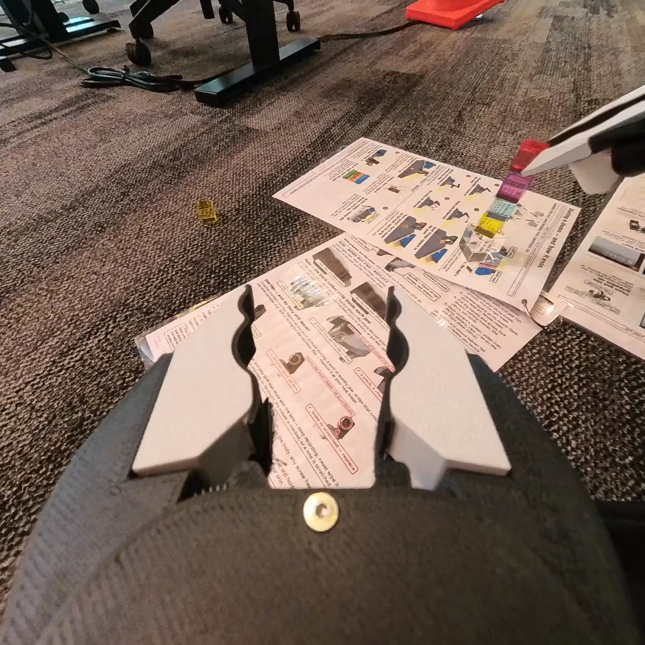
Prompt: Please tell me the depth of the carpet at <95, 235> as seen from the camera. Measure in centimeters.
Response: about 46.1 centimeters

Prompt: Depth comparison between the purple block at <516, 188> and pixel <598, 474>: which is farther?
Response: the purple block at <516, 188>

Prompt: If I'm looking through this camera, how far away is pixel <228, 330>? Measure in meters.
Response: about 0.101 meters

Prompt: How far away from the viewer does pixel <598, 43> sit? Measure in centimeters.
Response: about 96.4 centimeters

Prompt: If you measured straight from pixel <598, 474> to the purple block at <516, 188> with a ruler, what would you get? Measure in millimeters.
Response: about 293 millimeters

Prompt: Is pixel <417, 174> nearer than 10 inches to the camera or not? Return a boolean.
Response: false

